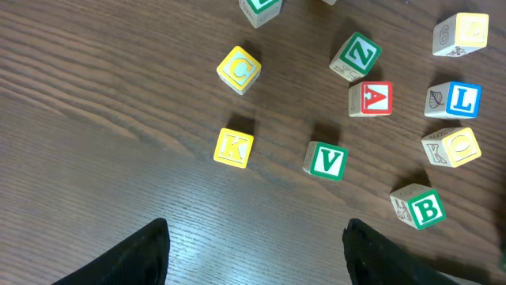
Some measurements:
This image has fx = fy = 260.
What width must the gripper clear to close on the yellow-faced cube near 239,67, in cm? 3.2 cm
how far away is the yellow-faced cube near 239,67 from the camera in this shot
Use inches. 8.9 in
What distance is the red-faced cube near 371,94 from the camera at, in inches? 9.0 in
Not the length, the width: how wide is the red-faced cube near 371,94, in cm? 3.8 cm
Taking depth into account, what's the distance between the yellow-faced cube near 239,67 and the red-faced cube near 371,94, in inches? 4.7 in
